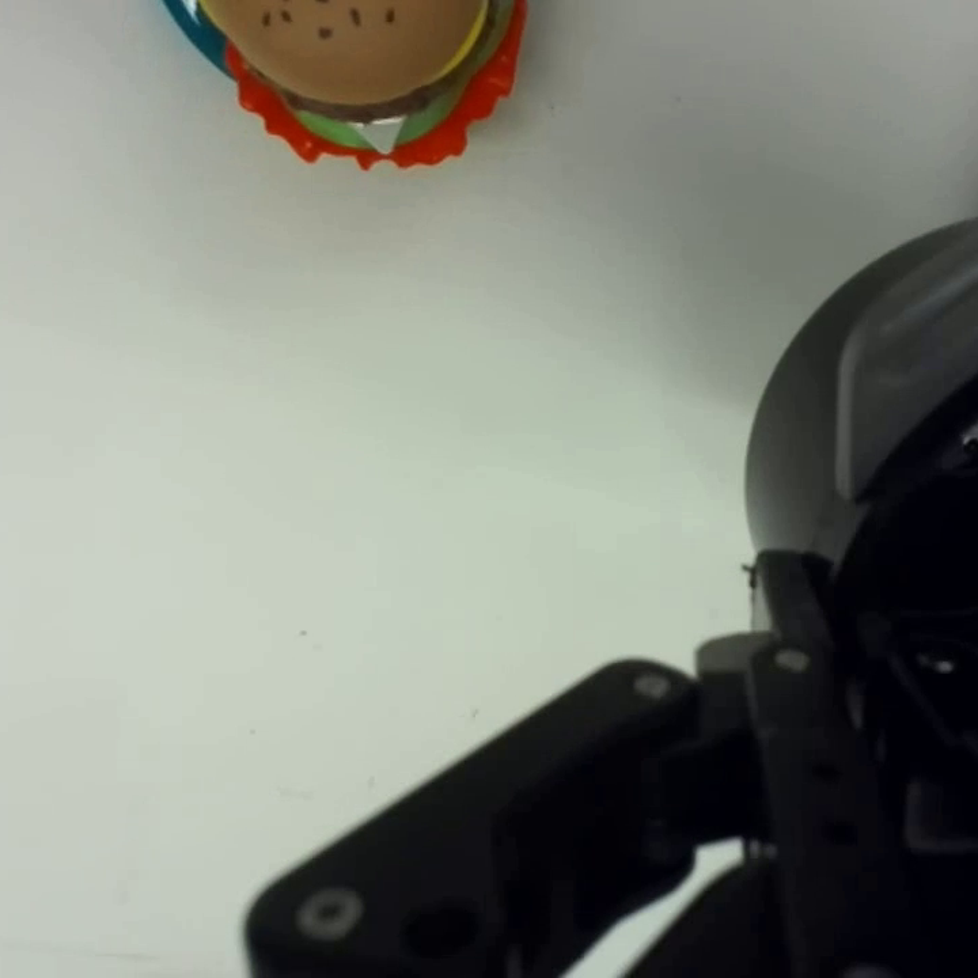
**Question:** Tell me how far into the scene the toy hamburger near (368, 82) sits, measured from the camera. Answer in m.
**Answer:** It's roughly 0.220 m from the lens.

